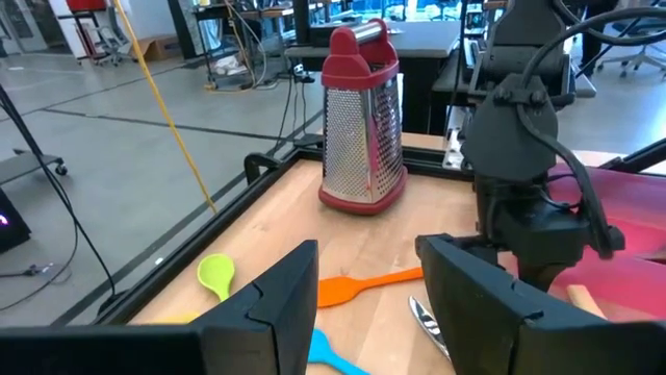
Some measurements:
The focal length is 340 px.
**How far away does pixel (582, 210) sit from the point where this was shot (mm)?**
Pixel (582, 210) lies at roughly 257mm from the camera.

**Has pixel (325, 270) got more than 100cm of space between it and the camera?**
no

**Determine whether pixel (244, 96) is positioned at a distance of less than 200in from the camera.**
yes

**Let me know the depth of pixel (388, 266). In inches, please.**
Measured from the camera, pixel (388, 266) is 16.5in away.

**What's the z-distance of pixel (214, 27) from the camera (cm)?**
The distance between the lens and pixel (214, 27) is 476.1cm.

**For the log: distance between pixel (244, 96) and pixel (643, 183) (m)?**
A straight line from pixel (244, 96) to pixel (643, 183) would be 4.181m long.

